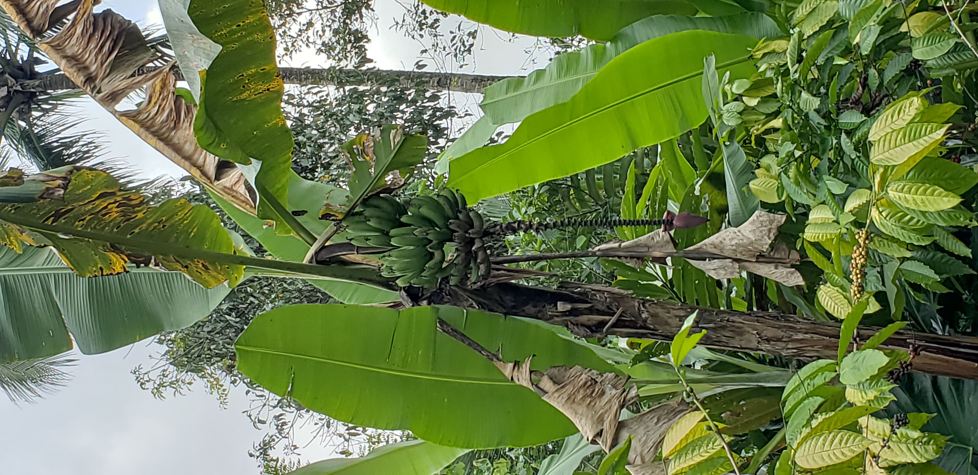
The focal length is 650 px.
Side to side, the width of the bunch of green bananas is about 33cm.
Comparing the pale green young leaf near (830, 449) and the bunch of green bananas, the smaller distance from the camera belongs to the pale green young leaf.
Lengthwise, the bunch of green bananas comes in at around 50cm.
